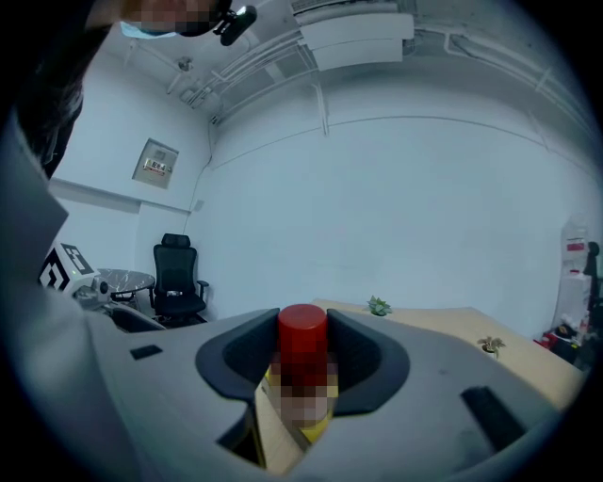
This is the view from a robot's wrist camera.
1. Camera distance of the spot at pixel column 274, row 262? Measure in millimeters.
I'd estimate 1113 mm.
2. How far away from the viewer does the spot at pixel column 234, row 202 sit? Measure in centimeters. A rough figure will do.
141 cm, roughly.
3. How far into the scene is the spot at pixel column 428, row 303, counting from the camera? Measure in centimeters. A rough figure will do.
Roughly 65 cm.
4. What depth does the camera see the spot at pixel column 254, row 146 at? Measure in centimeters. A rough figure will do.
141 cm or so.
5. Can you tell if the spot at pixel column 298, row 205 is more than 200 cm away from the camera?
Nope
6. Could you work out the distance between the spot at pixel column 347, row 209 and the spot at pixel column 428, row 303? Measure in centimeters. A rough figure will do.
About 80 cm, straight-line.
